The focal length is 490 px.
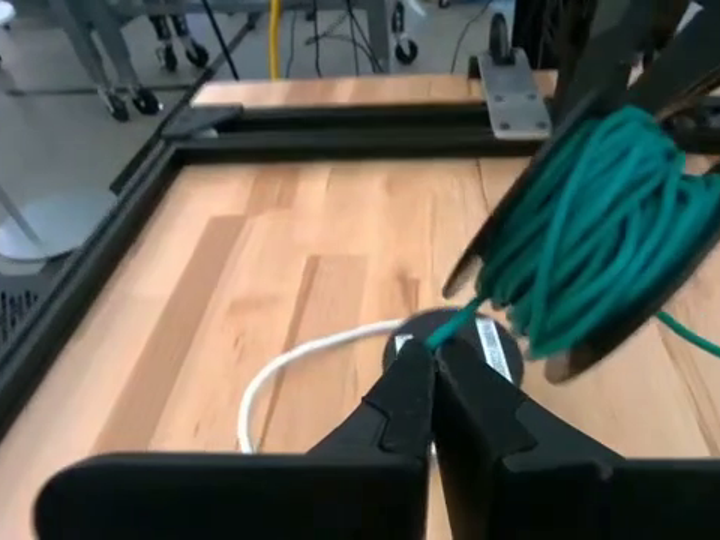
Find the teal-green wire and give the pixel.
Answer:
[603,225]

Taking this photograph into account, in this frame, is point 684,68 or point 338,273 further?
point 338,273

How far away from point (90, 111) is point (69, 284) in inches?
99.54

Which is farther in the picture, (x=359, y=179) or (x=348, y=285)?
(x=359, y=179)

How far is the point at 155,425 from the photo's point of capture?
0.26 meters

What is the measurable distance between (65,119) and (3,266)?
3.626ft

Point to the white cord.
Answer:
(275, 366)

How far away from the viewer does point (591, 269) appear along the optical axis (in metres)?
0.10

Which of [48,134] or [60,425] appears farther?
[48,134]

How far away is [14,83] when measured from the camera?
9.216 ft

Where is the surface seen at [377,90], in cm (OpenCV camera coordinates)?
(2.0, -19.8, 54.0)

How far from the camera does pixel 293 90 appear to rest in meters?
0.56

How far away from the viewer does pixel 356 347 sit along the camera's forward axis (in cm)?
28.6

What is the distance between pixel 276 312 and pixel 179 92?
8.346 ft

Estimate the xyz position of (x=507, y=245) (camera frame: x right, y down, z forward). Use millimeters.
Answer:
(33, -6, 107)

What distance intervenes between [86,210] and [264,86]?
1.47 m

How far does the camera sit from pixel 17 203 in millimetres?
1895

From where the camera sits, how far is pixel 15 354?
0.937 feet

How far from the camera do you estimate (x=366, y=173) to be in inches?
16.60
